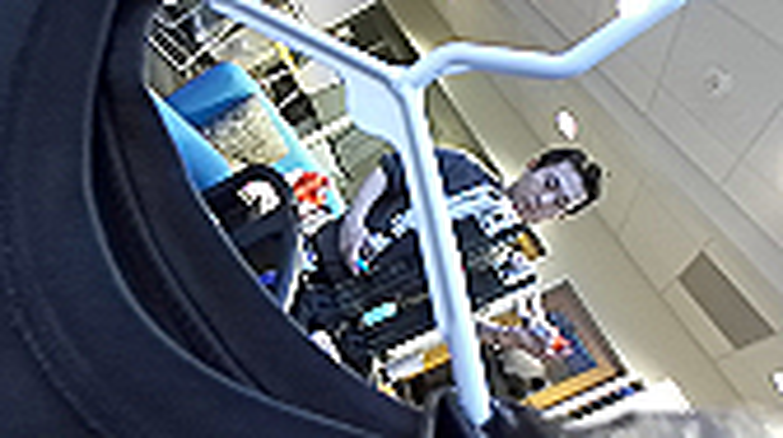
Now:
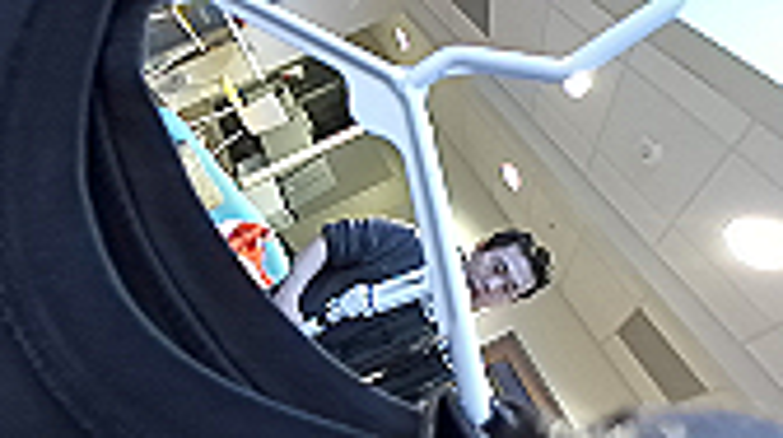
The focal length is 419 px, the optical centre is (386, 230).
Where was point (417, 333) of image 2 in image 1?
[474, 245]
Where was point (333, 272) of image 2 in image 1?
[392, 198]
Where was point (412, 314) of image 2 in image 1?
[469, 227]
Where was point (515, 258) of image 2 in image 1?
[566, 174]
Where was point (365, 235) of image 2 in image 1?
hidden
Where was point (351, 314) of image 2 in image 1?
[416, 230]
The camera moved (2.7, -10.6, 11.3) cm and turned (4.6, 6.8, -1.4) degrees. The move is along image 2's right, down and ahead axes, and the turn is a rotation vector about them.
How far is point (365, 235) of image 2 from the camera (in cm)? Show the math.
In image 1: hidden, so can't triangulate
Depth ≈ 108.0 cm
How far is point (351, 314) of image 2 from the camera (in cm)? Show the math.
In image 1: (416, 230)
Lens distortion: small
With the camera's turn undone = (416, 230) rotated by (-4.6, -6.8, 1.4) degrees = (366, 264)
Disparity in y = 264 − 314 = -50 px
Pixels from centre = 264 − 230 = 34 px
Depth = (focal length × move down − pixels from centre × move ahead) / disparity = (419 × (-10.6) − 34 × 11.3) / (-50) = (-4441.4 − 384.2) / (-50) = -4825.6 / (-50) = 96.5 cm
